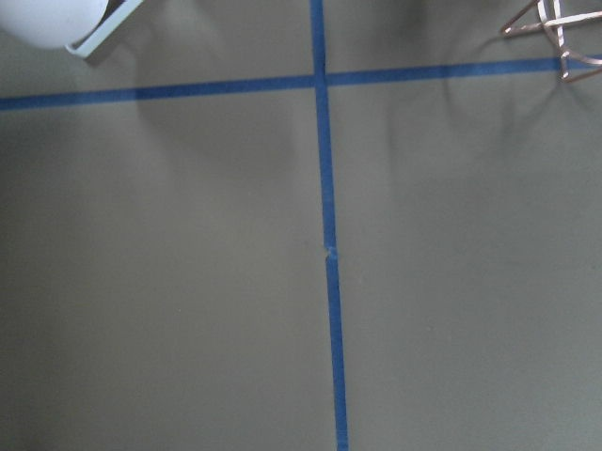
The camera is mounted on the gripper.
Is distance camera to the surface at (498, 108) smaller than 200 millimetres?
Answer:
nope
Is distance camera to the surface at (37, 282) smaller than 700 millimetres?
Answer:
yep
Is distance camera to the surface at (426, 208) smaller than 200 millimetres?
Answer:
nope
